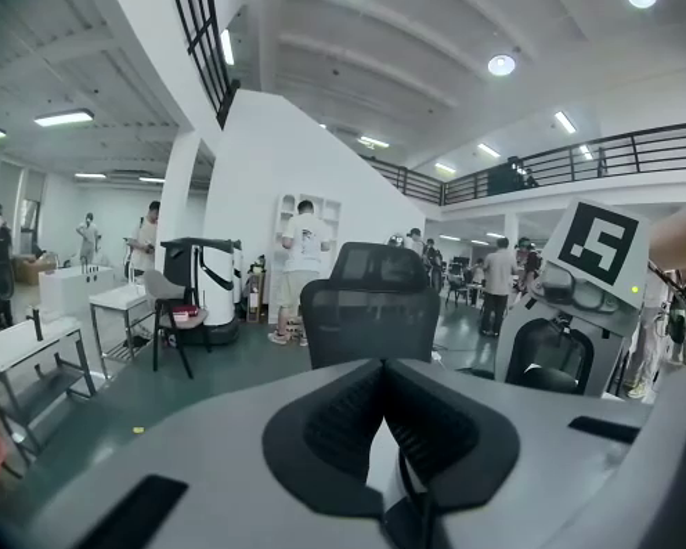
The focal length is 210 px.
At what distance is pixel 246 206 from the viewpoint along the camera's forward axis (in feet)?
11.197

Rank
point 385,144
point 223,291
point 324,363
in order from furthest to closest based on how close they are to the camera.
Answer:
point 385,144 → point 223,291 → point 324,363

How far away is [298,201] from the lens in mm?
3431

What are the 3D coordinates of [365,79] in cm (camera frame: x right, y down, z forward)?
(46.7, -598.7, 490.0)

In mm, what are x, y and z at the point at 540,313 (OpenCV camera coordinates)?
(192, 44, 154)

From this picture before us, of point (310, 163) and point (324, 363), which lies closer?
point (324, 363)

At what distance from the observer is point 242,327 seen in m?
2.954

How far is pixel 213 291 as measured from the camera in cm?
220.8

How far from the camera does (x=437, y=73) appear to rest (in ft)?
13.600

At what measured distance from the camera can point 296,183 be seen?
3.530 m

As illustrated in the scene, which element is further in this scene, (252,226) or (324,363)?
(252,226)

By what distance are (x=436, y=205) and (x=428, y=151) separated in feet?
9.411

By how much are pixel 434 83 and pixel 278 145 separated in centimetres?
541.3

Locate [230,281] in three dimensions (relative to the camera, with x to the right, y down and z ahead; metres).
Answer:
(-1.332, 0.096, 2.413)

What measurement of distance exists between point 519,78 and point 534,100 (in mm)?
773

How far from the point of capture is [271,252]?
3.511m

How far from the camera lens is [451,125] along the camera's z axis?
228.09 inches

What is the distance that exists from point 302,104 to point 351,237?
631.5 cm

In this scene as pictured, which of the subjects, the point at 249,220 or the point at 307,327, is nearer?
the point at 307,327

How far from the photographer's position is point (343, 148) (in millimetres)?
3682

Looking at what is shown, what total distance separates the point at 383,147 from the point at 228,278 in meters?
8.754

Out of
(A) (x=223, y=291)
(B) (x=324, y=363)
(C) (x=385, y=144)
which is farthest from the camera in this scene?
(C) (x=385, y=144)

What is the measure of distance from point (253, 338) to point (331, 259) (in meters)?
1.833
